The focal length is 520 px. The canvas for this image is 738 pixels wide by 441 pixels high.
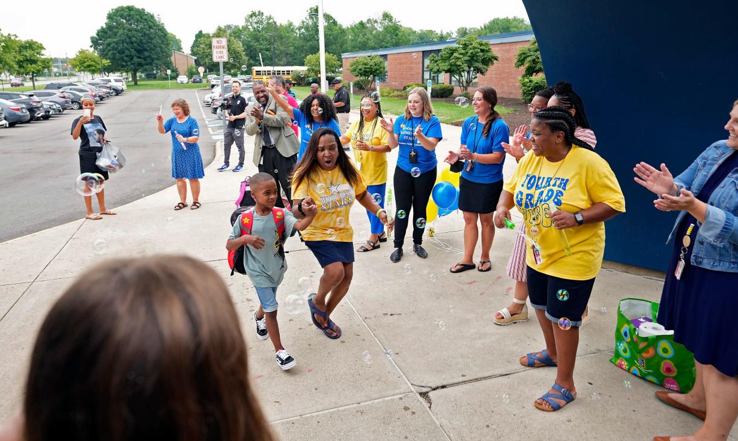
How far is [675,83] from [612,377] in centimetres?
263

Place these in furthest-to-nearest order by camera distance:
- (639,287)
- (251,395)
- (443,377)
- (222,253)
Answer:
(222,253)
(639,287)
(443,377)
(251,395)

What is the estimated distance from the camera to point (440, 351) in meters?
4.08

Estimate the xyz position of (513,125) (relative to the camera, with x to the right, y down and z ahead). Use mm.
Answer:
(5039, -3319, 18276)

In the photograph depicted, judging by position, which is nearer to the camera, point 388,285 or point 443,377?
point 443,377

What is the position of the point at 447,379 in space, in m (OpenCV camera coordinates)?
(0.55, 1.12, 3.69)

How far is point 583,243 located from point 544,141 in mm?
662

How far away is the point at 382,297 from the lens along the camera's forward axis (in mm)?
5111

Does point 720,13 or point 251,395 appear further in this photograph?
point 720,13

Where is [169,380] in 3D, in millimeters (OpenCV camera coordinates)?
(-325, 261, 853)

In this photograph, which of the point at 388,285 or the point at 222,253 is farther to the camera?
the point at 222,253

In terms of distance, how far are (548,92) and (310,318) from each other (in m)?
2.89

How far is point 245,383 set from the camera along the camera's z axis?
1.01 meters

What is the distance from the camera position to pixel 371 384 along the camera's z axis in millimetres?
3641

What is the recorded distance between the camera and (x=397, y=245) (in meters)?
6.20

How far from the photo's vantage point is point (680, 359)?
11.3ft

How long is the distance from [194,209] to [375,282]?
4.14m

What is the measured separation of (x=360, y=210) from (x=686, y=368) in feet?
18.1

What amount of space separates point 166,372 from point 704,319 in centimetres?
286

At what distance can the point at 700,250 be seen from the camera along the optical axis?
9.06ft

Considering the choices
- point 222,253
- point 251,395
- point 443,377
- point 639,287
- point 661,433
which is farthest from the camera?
point 222,253

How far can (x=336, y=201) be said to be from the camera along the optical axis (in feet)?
13.5

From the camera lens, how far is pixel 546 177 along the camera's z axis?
127 inches
